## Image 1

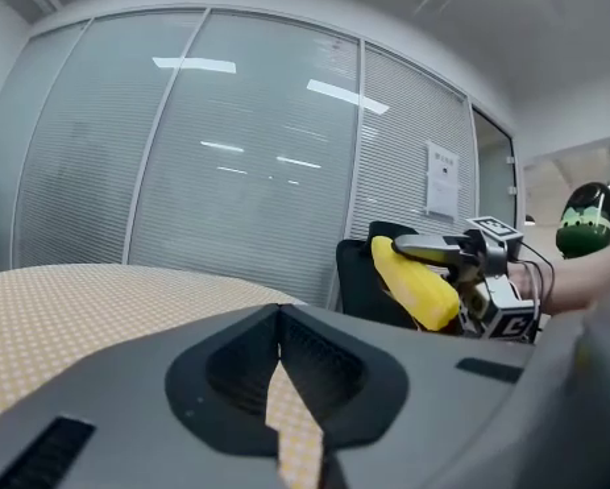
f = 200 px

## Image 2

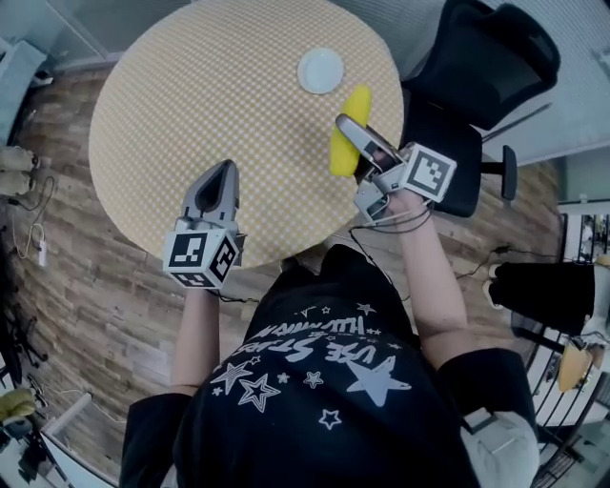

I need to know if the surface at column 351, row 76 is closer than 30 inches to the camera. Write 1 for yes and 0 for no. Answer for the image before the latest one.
0

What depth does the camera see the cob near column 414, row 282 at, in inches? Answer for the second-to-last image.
8.7 inches

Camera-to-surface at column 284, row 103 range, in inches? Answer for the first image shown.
35.3 inches

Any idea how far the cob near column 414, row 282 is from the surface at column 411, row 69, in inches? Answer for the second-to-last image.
69.1 inches

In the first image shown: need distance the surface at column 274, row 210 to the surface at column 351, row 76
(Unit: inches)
38.8 inches

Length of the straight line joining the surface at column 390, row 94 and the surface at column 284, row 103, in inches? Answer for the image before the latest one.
29.2 inches

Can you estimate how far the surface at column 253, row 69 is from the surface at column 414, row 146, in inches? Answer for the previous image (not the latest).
43.5 inches

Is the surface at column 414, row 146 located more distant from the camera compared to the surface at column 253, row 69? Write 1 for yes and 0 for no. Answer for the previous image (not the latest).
1

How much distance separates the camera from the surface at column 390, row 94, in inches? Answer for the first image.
41.8 inches

